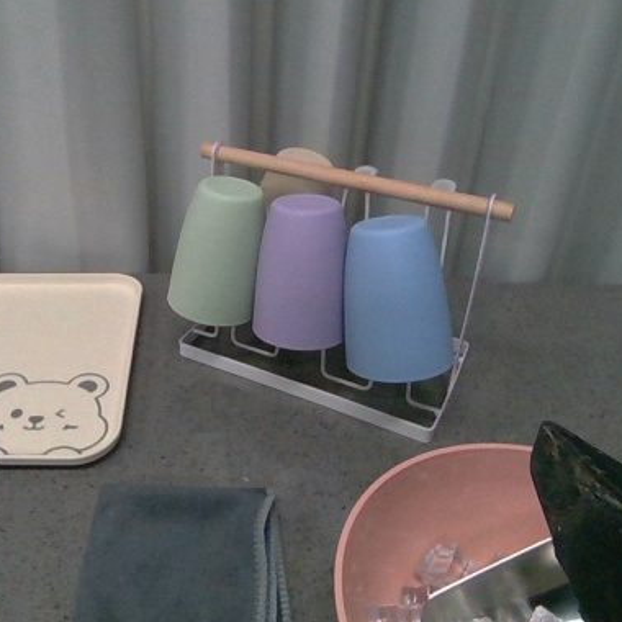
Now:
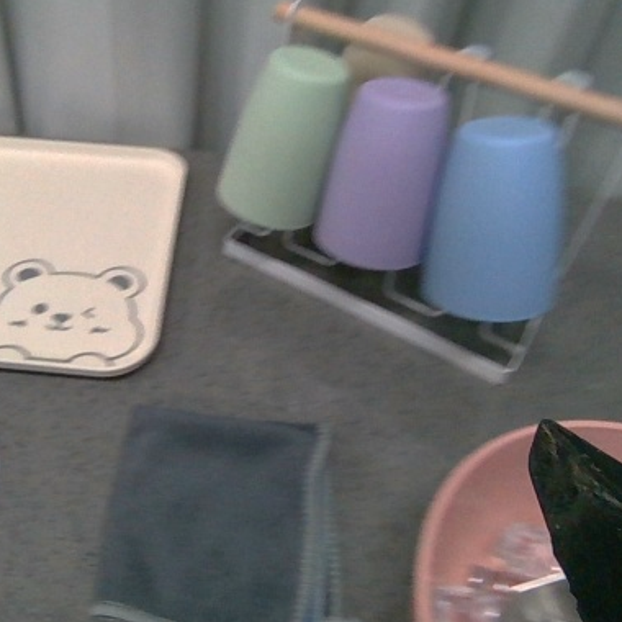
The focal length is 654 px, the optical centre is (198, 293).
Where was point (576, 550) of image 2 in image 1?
on the gripper
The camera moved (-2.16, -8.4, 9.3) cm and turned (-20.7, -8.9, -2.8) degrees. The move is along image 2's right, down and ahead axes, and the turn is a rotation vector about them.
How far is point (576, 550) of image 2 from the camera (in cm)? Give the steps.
In image 1: it moves with the camera, so can't triangulate
Depth by eye ~ 8.9 cm
